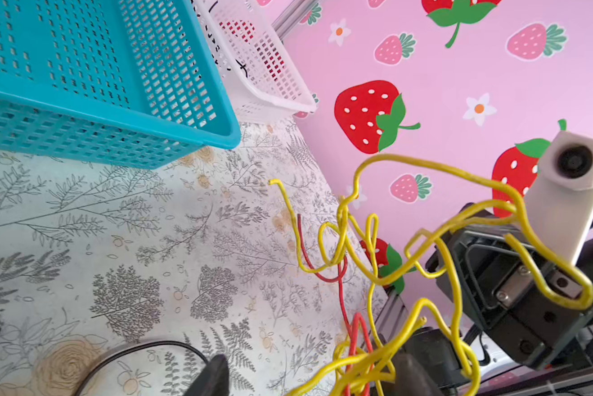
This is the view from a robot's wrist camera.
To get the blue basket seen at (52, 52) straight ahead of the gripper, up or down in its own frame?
up
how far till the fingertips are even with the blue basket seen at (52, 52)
28.9 cm
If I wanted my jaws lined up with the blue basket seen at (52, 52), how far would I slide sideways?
left: 27.0 cm
